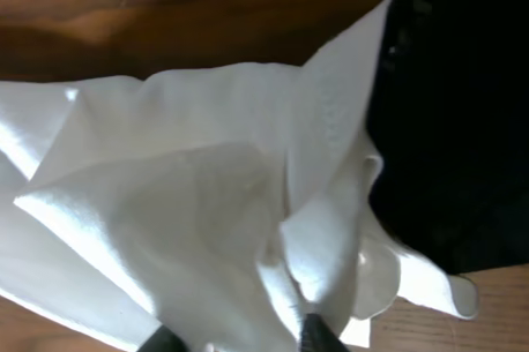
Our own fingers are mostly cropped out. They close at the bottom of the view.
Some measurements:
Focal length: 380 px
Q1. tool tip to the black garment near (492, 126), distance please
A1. Approximately 3.8 in.

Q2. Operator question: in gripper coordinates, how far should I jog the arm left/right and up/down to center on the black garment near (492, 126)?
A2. 2.9 in right; 1.8 in up.

